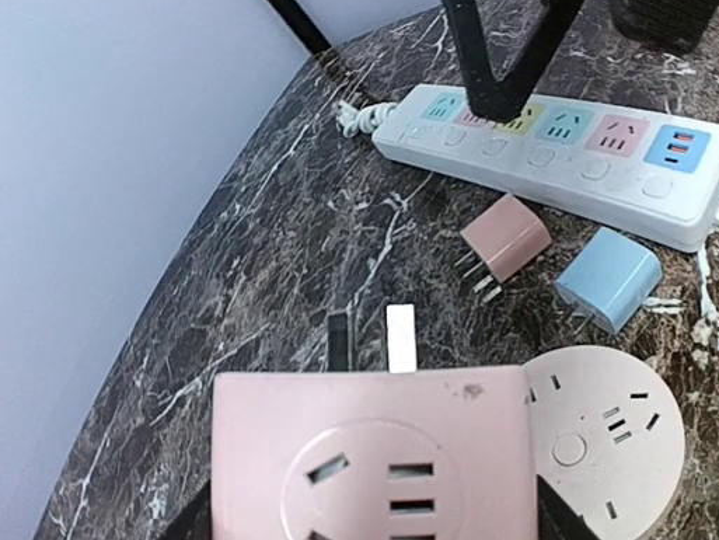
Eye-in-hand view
depth of the blue adapter seen at (608,281) = 21.8 cm
the small pink adapter seen at (503,237) depth value = 27.6 cm
distance camera to the white power strip seen at (562,152) = 28.0 cm
lens-to-point (480,363) distance = 26.8 cm
point (576,386) depth = 19.6 cm
